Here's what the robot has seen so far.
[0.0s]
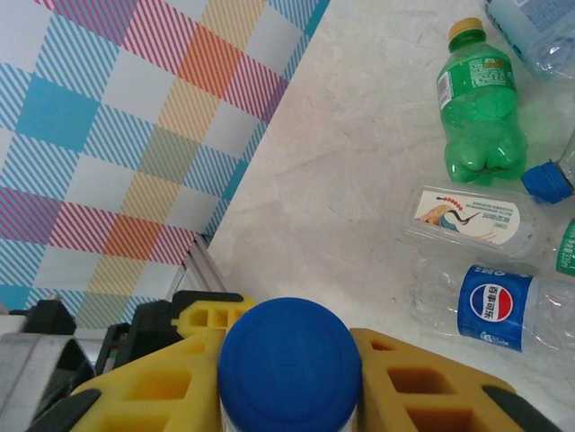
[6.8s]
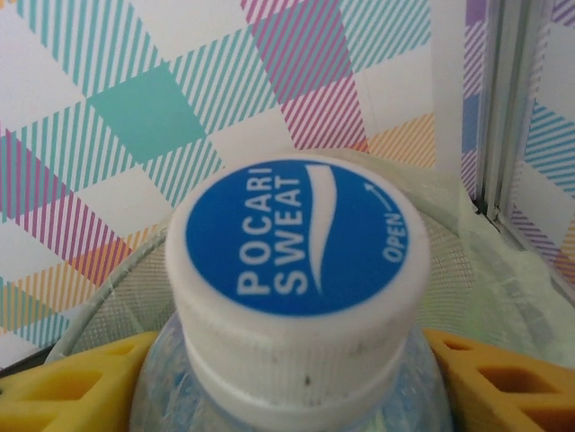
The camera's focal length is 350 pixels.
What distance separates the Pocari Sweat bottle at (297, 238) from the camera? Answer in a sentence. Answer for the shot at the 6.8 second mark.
The range from the camera to the Pocari Sweat bottle at (297, 238) is 5.6 cm.
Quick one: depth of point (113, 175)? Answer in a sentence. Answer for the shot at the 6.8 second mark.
The estimated depth of point (113, 175) from the camera is 40.9 cm.
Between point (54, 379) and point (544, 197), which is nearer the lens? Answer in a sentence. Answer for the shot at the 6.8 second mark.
Of point (544, 197) and point (54, 379), the one in front from the camera's view is point (54, 379).
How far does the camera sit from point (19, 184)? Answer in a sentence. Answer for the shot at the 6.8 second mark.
From where the picture was taken, point (19, 184) is about 39.3 cm away.
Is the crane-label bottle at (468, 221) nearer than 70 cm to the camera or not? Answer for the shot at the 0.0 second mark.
yep
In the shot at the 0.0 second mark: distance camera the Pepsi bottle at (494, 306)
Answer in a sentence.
From the lens, the Pepsi bottle at (494, 306) is about 24.4 cm away.
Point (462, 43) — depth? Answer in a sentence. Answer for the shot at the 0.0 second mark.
From where the picture was taken, point (462, 43) is about 32.8 cm away.
